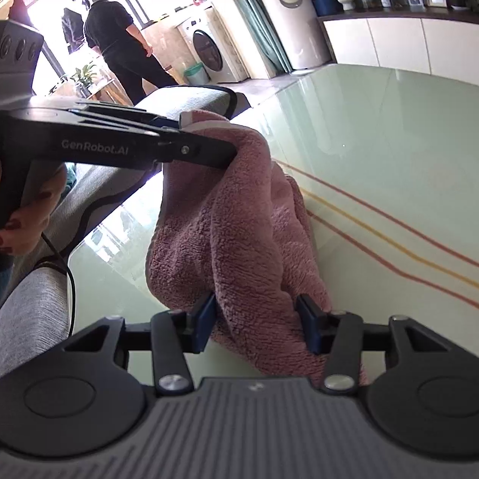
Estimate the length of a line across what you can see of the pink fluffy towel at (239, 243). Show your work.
True size: about 10.0 cm
Opposite edges: (156, 228), (314, 257)
Size in the image = sqrt((314 - 156)^2 + (257 - 228)^2) = 161 px
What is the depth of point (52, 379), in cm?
4.7
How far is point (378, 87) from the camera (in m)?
0.374
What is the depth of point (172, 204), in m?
0.176
